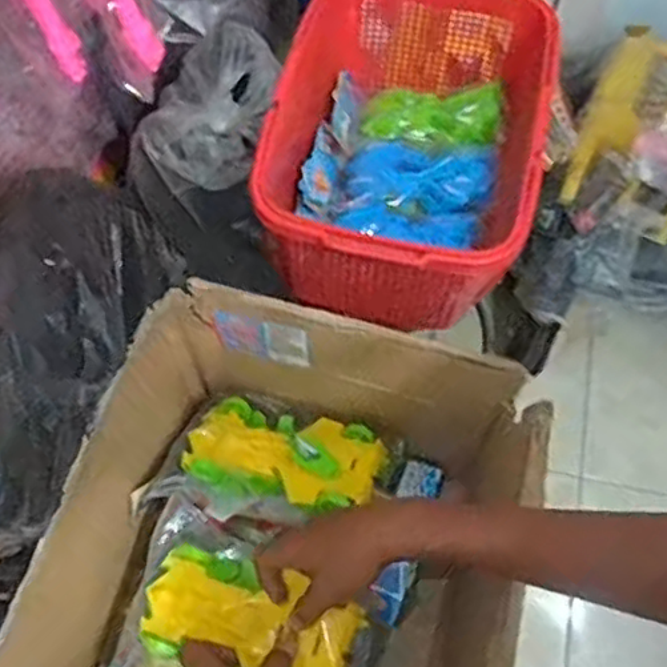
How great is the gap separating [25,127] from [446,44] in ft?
2.36

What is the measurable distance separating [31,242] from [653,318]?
111.4 cm

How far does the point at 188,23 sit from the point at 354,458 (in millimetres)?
846

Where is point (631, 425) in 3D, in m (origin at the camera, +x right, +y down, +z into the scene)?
(0.551, 0.171, 1.500)

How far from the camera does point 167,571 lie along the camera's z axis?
0.64 m

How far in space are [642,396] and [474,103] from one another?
764 mm

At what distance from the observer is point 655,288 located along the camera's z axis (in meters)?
1.50

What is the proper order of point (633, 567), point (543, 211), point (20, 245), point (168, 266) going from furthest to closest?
point (543, 211)
point (168, 266)
point (20, 245)
point (633, 567)

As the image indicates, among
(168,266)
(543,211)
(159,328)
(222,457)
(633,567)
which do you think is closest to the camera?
(633,567)

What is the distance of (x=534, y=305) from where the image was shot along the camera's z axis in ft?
4.77

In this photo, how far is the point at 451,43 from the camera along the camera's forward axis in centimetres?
133.1

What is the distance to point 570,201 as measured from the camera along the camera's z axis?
4.644ft

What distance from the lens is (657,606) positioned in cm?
44.5

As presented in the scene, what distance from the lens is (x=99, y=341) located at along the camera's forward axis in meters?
1.08

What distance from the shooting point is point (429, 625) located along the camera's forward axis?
74.5 cm

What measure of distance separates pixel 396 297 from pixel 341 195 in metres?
0.15

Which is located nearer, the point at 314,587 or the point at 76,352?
the point at 314,587

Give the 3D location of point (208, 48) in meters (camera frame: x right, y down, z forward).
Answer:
(-0.180, -0.409, 1.129)

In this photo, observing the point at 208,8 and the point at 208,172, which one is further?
the point at 208,8

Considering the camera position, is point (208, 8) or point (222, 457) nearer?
point (222, 457)

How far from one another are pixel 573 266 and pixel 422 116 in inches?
20.88

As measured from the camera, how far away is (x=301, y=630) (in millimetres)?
573

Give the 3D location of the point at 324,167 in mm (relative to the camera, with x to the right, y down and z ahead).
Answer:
(-12, -202, 964)
